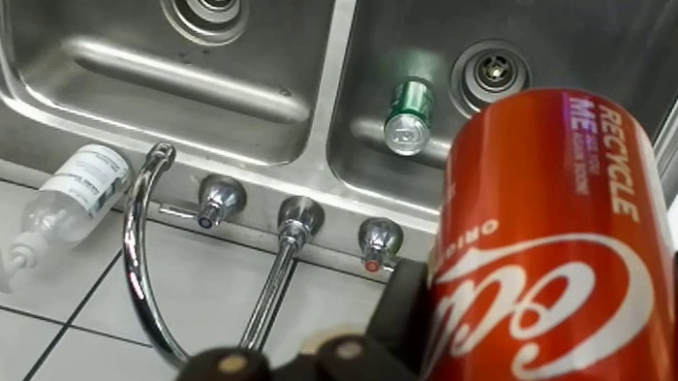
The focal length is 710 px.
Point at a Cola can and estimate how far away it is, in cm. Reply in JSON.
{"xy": [559, 336], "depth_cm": 12.7}
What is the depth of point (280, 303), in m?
0.877
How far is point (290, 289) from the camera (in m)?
0.907
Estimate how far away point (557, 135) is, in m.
0.163
